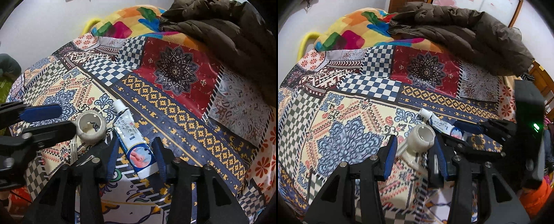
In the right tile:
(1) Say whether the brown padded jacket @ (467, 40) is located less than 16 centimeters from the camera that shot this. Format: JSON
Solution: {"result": false}
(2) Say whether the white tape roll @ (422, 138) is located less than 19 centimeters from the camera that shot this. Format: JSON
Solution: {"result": true}
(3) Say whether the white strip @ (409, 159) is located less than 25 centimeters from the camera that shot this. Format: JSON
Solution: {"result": true}
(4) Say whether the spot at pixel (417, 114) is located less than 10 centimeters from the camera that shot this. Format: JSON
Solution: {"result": false}
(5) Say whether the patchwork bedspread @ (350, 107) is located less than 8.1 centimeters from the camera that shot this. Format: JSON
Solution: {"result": false}
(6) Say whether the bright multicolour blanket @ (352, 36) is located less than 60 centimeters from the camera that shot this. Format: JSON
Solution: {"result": true}
